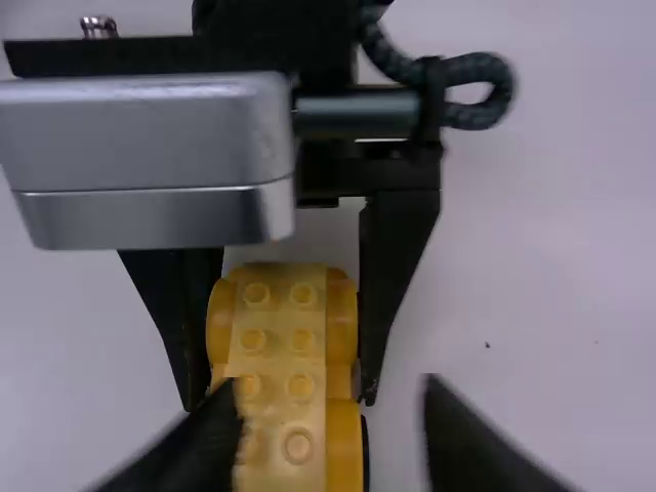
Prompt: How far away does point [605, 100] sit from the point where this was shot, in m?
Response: 0.259

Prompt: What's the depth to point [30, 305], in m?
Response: 0.183

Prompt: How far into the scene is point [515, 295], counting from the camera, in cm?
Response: 18.6

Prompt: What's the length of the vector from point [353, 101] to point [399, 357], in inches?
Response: 4.6

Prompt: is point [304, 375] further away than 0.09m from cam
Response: yes

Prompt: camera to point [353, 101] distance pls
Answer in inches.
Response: 3.4

